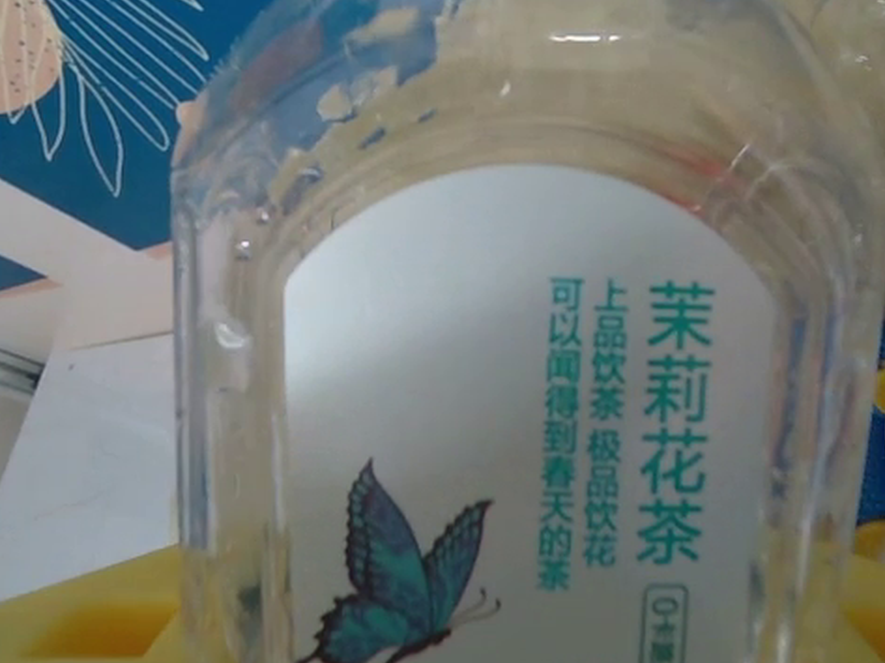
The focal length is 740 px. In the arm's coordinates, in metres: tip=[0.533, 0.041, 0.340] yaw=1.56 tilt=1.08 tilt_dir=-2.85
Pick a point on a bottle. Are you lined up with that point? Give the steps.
Bottle: at (530, 201)
Where the gripper would land if lowered vertically: (502, 557)
Offset right in the picture: about 0.030 m
Offset up in the picture: about 0.012 m
Picture right, in the arm's axes = (cos(yaw), sin(yaw)) = (cos(1.56), sin(1.56)) = (0.011, 1.000)
Picture up, in the arm's axes = (-sin(yaw), cos(yaw)) = (-1.000, 0.011)
Move = offset right * picture right + offset up * picture up = 0.030 * (0.011, 1.000) + 0.012 * (-1.000, 0.011) = (-0.012, 0.030) m
Target = tip + move = (0.533, 0.041) + (-0.012, 0.030) = (0.521, 0.071) m
Length of the move = sqrt((-0.012)^2 + 0.030^2) = 0.032 m
Lined up (within 0.02 m)? 0.032 >= 0.02, so no
